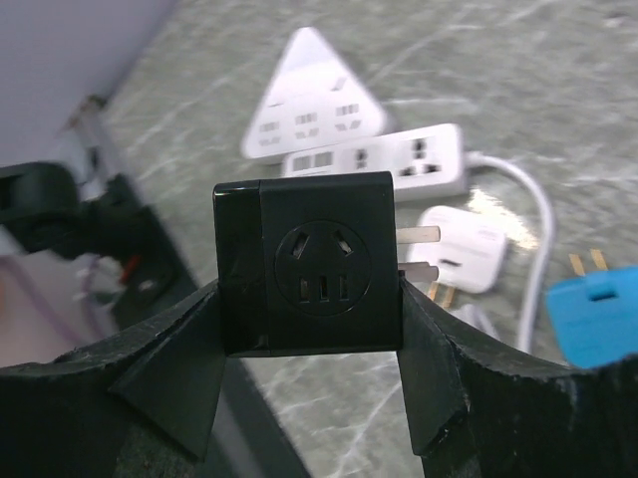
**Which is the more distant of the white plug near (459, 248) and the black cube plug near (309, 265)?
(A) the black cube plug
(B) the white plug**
(B)

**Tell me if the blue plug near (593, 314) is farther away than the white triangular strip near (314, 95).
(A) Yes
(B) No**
(B)

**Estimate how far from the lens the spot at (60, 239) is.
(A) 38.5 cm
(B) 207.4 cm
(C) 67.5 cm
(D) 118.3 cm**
(A)

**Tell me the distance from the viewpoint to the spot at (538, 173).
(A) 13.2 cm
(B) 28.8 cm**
(B)

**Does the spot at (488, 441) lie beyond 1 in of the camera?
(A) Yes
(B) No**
(A)

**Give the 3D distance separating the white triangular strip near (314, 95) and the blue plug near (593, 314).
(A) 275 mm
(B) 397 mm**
(A)

